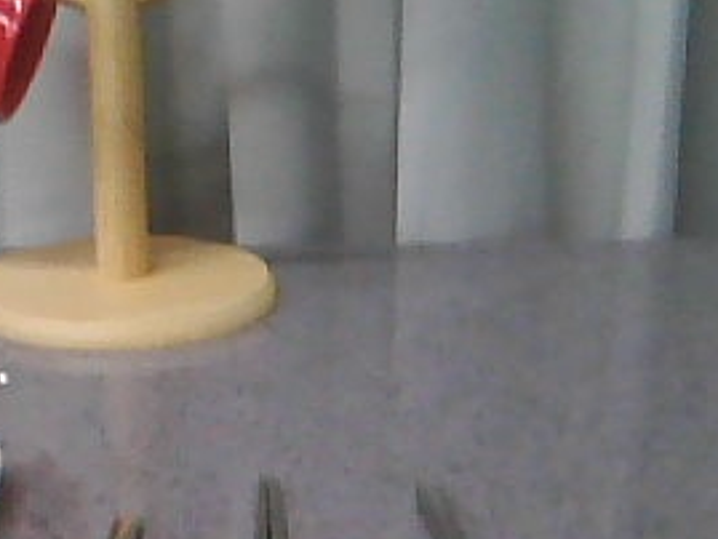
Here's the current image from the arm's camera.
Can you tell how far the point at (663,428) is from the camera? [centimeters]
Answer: 49.2 centimeters
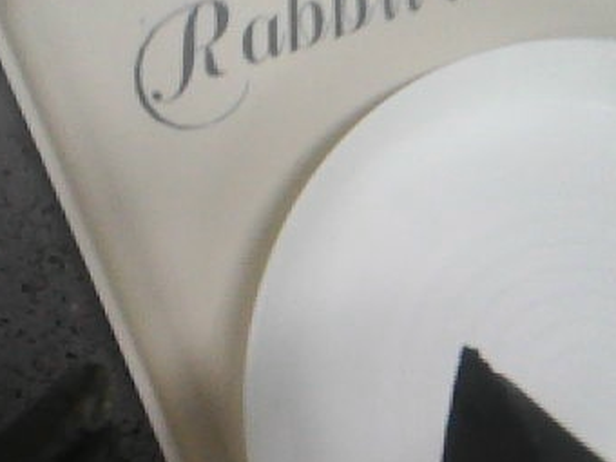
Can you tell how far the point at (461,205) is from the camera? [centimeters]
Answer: 23.0 centimeters
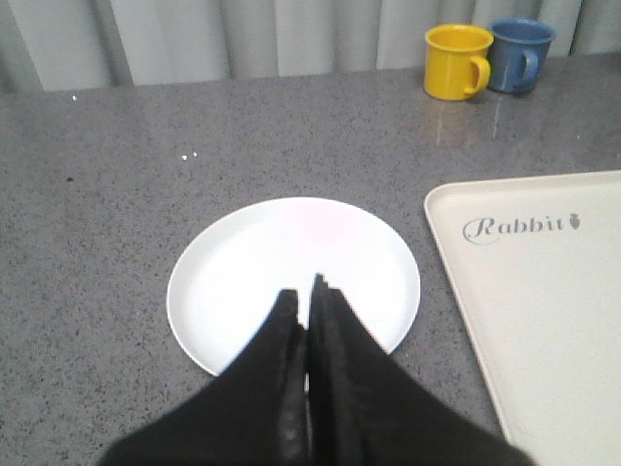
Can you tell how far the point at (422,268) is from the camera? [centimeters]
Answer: 39.5 centimeters
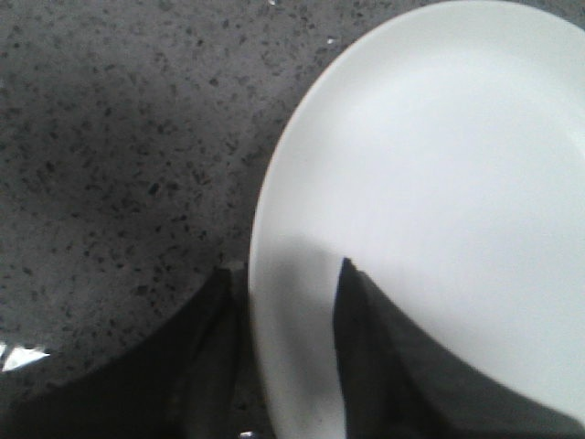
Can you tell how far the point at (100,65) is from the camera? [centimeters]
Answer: 13.6 centimeters
